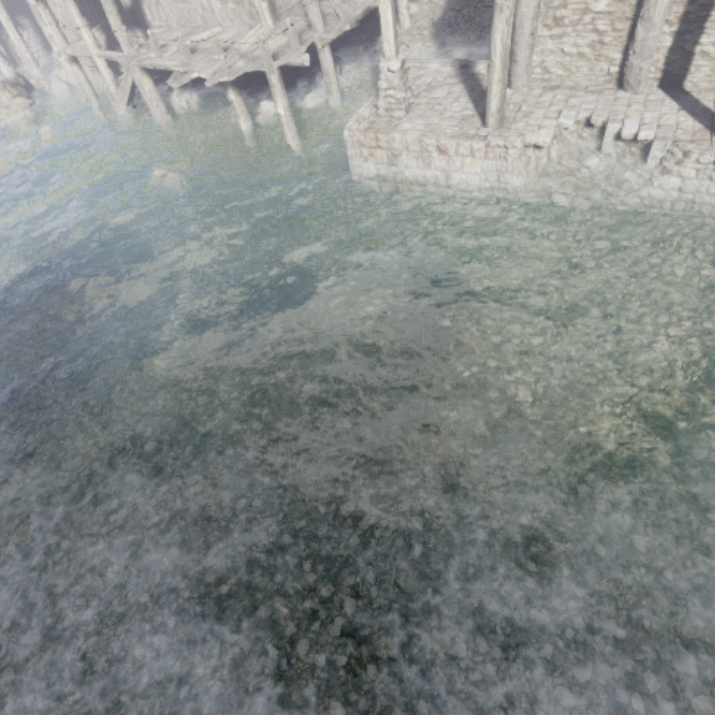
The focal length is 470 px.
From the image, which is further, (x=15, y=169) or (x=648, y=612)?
(x=15, y=169)

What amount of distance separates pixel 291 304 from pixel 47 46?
97.1 feet

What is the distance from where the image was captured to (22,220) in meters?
16.4

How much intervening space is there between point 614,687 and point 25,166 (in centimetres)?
2471

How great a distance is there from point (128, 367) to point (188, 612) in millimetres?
5693

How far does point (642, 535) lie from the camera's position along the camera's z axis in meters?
6.28

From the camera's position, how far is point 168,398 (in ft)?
31.4

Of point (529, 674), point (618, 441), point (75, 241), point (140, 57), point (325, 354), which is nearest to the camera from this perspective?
point (529, 674)

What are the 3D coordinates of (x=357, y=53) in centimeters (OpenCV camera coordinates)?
(1, -1136, 1758)

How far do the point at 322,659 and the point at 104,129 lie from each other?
21830 millimetres

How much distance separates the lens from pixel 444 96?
12292mm

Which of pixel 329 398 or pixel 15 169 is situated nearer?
pixel 329 398

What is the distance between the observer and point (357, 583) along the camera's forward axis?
258 inches

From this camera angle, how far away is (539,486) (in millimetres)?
6965

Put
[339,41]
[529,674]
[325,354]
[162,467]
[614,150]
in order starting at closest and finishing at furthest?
[529,674] → [162,467] → [325,354] → [614,150] → [339,41]

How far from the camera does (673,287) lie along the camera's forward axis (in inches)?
346

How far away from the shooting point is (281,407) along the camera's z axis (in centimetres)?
889

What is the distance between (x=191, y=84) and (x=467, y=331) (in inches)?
672

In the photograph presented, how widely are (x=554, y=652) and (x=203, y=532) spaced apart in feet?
17.1

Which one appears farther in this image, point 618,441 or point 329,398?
point 329,398

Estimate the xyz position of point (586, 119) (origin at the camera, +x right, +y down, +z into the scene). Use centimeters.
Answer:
(524, -543, 1068)

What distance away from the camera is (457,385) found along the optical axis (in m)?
8.42

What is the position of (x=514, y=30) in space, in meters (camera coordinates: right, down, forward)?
(3.69, -7.67, 10.99)
